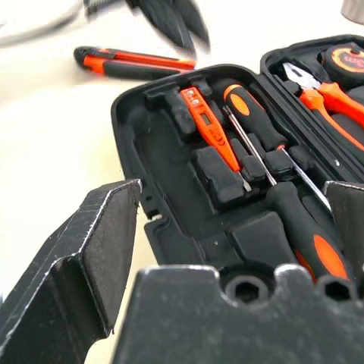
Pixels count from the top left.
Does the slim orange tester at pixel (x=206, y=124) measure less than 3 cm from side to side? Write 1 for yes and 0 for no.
1
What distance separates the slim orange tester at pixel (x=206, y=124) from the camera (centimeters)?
25.4 cm
